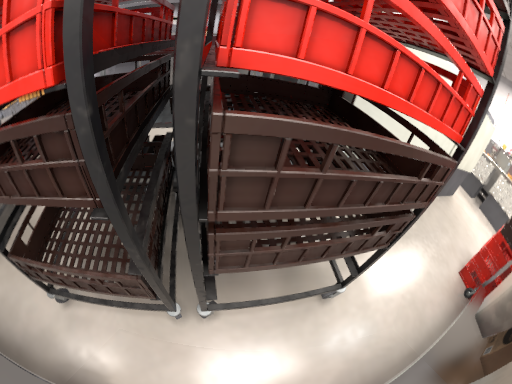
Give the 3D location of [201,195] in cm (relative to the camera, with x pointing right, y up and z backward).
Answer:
(-8.8, -0.6, -31.8)

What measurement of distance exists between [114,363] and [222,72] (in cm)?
101.3

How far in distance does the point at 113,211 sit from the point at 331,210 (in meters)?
0.340

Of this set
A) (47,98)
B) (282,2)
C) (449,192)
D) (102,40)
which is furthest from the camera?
(449,192)

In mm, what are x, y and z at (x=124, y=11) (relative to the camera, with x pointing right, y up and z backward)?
(-220, 302, -187)

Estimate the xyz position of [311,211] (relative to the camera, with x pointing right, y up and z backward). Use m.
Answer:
(0.087, -0.031, -0.309)

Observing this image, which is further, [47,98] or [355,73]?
[47,98]

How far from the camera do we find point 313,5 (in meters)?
0.130

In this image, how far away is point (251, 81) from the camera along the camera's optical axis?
73.7 cm

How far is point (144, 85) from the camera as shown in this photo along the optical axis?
2.180 feet

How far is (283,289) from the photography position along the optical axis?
0.891m

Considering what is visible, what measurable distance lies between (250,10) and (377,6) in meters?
0.356

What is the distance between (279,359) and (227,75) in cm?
93.8

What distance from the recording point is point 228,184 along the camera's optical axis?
25.0 centimetres

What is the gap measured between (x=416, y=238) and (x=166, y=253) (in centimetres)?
185.1

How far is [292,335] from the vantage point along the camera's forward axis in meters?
0.722

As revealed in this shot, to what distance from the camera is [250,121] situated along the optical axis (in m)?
0.189

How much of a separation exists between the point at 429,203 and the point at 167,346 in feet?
3.442

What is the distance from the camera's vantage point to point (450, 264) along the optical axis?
3.674 feet

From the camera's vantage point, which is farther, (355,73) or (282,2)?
(355,73)

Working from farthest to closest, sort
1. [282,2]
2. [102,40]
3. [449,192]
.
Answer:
[449,192] > [102,40] > [282,2]

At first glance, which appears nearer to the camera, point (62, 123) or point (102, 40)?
point (62, 123)

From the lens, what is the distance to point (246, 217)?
0.289m
